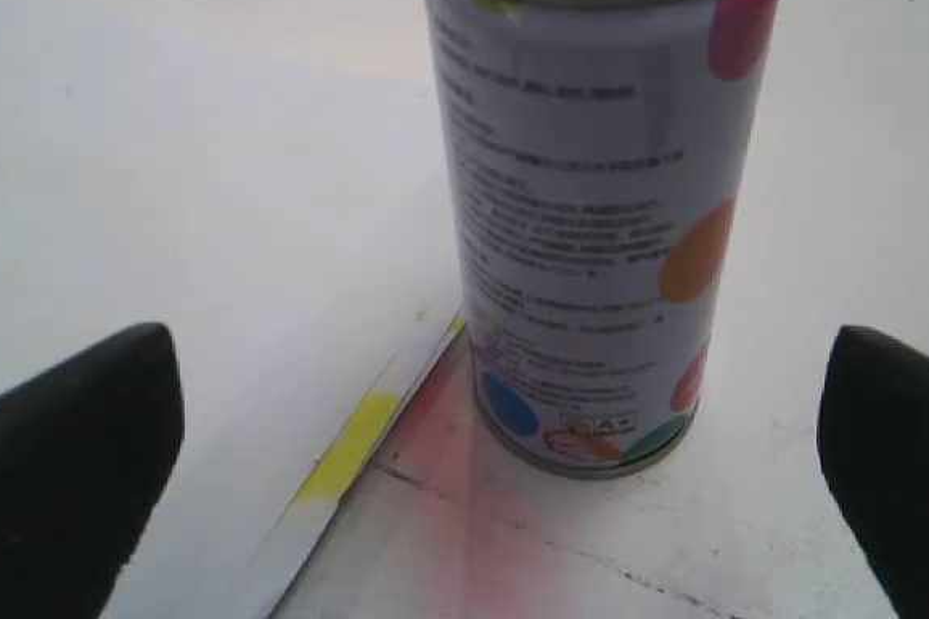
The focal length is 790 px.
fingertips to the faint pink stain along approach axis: 1.9 inches
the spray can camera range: 4.9 inches
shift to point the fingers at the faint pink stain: right by 0.1 inches, down by 2.5 inches
